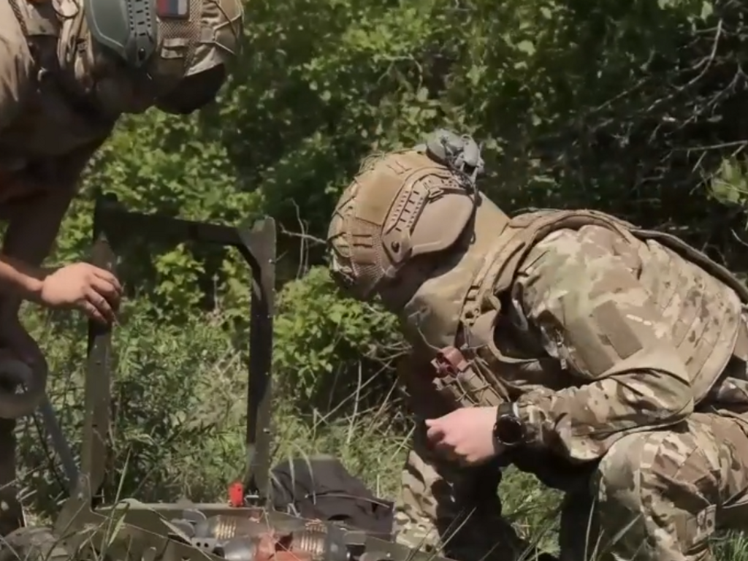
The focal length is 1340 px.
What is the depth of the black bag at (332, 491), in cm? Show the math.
Edge pixels: (271, 472), (393, 505)
Actual size ≈ 30.7 cm
Apparent size = sqrt((393 - 271)^2 + (505 - 472)^2) = 126 px
Depth = focal length * actual size / apparent size = 1340 * 30.7 / 126 = 326.5 cm
